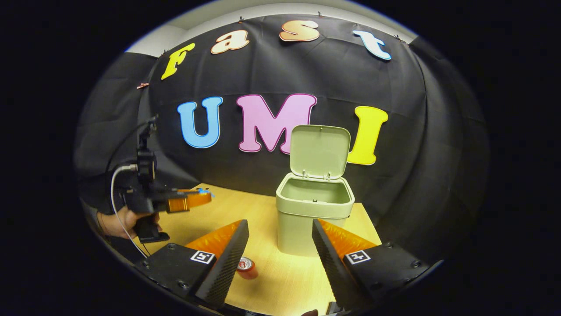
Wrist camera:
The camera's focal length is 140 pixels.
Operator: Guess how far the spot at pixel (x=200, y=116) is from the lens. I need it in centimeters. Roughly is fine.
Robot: 62 cm
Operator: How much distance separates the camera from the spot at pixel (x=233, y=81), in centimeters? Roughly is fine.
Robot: 54 cm
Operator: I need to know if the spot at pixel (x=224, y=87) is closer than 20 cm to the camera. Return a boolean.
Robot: false
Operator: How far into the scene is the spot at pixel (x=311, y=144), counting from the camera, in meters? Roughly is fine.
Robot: 0.45 m
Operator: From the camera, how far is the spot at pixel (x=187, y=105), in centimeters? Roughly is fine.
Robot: 59 cm
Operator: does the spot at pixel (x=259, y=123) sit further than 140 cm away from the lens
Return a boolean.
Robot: false
